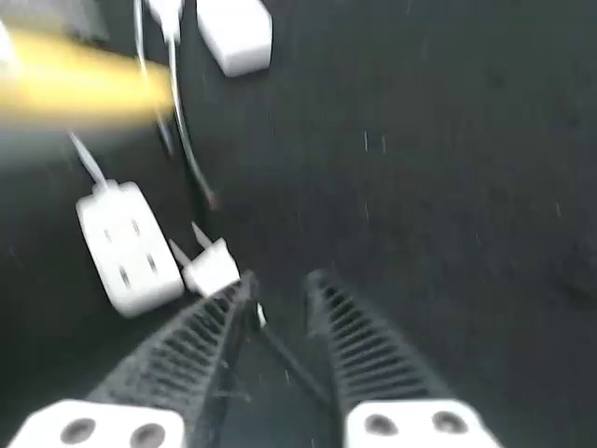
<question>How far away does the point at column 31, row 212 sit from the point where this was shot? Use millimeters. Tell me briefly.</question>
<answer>Maybe 194 millimeters.</answer>
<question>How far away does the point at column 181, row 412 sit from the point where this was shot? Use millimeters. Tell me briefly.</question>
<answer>Maybe 77 millimeters.</answer>
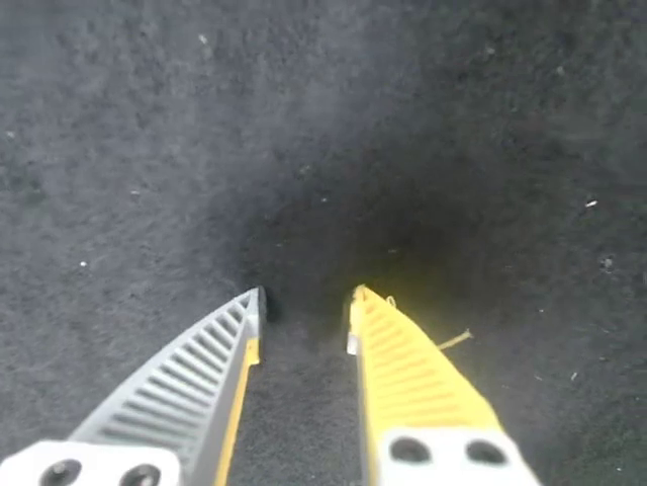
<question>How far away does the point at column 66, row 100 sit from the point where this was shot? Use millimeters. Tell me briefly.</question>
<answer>Maybe 123 millimeters.</answer>
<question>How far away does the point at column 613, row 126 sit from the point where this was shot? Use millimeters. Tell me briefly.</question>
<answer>Maybe 124 millimeters.</answer>
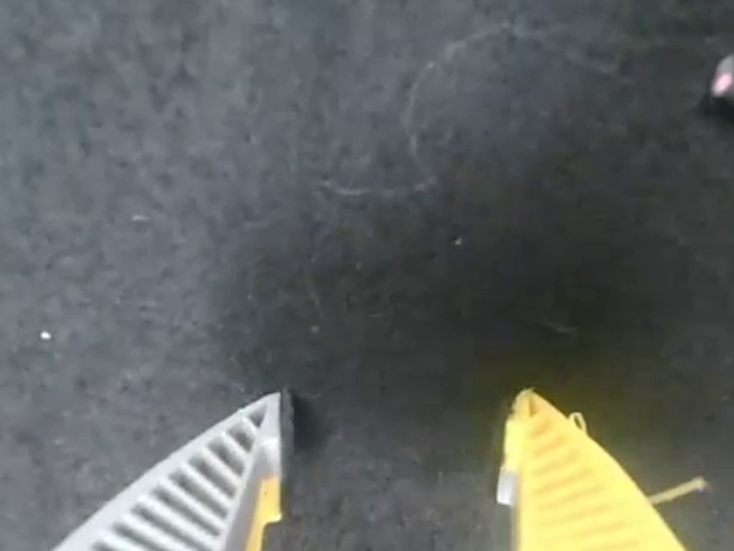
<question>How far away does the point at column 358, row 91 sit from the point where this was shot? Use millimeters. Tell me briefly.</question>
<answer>Maybe 125 millimeters.</answer>
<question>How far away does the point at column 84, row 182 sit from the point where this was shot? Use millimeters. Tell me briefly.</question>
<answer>Maybe 133 millimeters.</answer>
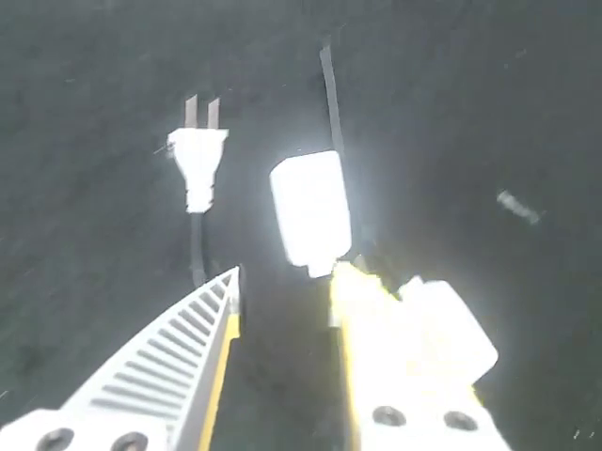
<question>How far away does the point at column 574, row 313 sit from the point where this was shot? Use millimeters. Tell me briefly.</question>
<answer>Maybe 231 millimeters.</answer>
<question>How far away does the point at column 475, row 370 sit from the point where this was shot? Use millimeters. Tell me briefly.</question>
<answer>Maybe 211 millimeters.</answer>
